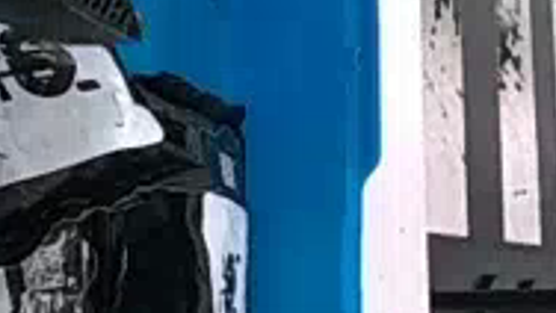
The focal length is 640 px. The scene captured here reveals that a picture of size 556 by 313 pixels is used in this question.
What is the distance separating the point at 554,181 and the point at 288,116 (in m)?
2.850

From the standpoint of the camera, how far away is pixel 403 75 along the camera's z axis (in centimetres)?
46.0

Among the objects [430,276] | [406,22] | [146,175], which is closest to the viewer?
[146,175]

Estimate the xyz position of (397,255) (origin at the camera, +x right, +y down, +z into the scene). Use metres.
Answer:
(0.081, 0.066, 0.422)

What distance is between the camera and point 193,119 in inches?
9.72

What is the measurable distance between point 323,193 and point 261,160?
1.36 inches

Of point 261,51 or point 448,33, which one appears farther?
point 448,33

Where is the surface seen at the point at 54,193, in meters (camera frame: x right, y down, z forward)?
(-0.060, 0.010, 0.182)

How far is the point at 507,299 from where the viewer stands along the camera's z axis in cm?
140.8

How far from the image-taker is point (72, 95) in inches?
7.36

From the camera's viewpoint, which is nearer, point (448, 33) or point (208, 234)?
point (208, 234)

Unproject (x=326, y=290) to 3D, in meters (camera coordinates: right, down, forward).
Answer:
(0.021, 0.058, 0.274)

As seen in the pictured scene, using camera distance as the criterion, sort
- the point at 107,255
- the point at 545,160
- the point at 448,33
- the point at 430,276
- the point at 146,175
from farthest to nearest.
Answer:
1. the point at 545,160
2. the point at 448,33
3. the point at 430,276
4. the point at 107,255
5. the point at 146,175

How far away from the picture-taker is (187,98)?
0.251 m

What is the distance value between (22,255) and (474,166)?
7.162ft

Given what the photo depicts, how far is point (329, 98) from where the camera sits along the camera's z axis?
29.1 centimetres

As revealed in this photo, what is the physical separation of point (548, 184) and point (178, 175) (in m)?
2.867

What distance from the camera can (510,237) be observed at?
2.392m

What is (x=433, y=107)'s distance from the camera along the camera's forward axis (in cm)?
205.5

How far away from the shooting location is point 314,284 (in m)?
0.277

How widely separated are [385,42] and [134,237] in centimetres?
27.0

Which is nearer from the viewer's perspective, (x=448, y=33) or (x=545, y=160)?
(x=448, y=33)

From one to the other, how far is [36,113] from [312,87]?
0.466 feet
